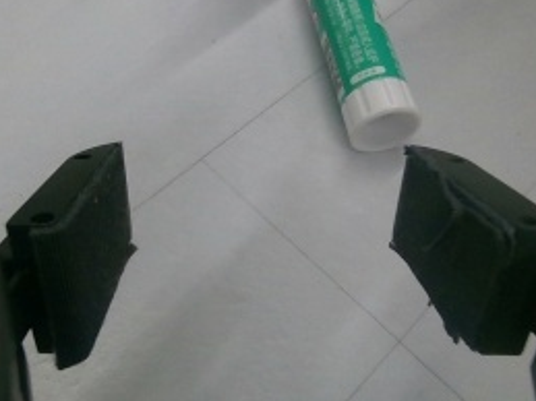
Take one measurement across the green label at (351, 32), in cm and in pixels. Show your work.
Actual span ≈ 2.2 cm
Opposite edges: (322, 44), (380, 22)
Apparent span = √((380 - 322)² + (44 - 22)²) = 62 px
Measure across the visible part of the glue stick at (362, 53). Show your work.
Actual span ≈ 2.3 cm
Opposite edges: (327, 65), (390, 44)
Apparent span = √((390 - 327)² + (65 - 44)²) = 66 px
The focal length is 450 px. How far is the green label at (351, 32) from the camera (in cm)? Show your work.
Depth = focal length × actual span / apparent span = 450 × 2.2 / 62 = 16.0 cm
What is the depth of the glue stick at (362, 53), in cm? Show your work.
Depth = focal length × actual span / apparent span = 450 × 2.3 / 66 = 15.7 cm
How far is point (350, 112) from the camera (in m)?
0.16
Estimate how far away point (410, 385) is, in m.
0.13
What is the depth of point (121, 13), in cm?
20.5
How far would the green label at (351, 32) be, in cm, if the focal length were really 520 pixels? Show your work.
Depth = focal length × actual span / apparent span = 520 × 2.2 / 62 = 18.5 cm
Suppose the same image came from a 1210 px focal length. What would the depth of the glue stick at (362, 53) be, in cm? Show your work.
Depth = focal length × actual span / apparent span = 1210 × 2.3 / 66 = 42.2 cm
